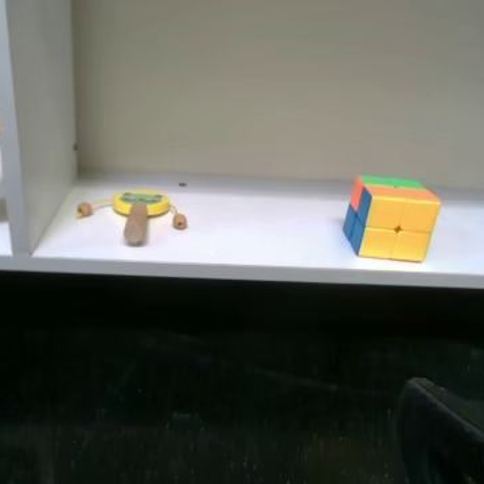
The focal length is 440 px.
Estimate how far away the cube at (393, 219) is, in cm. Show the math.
Real size ≈ 6.6 cm
Edges: (347, 211), (433, 226)
Apparent size = √((433 − 347)² + (226 − 211)²) = 87 px
Depth = focal length × real size / apparent size = 440 × 6.6 / 87 = 33.4 cm
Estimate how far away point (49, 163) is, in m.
0.36
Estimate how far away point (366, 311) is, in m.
0.44
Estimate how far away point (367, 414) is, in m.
0.32
